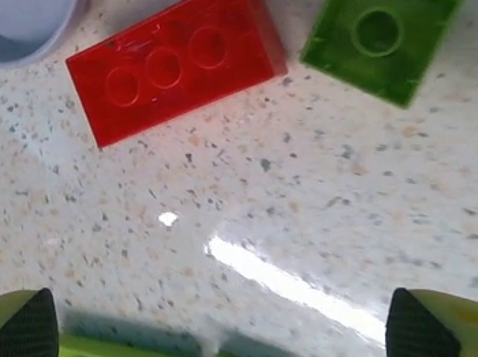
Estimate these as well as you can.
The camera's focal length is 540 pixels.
In reality, the small red plastic brick @ (213,45) is 30 millimeters wide.
Taking its longest dimension, the small red plastic brick @ (213,45) measures about 66 millimeters.
Going straight from the small red plastic brick @ (213,45) to the green brick @ (383,21) covers 48 millimeters.
Measured from the camera, the green brick @ (383,21) is 140 millimeters away.
Looking through the camera, the small red plastic brick @ (213,45) is about 157 millimeters away.
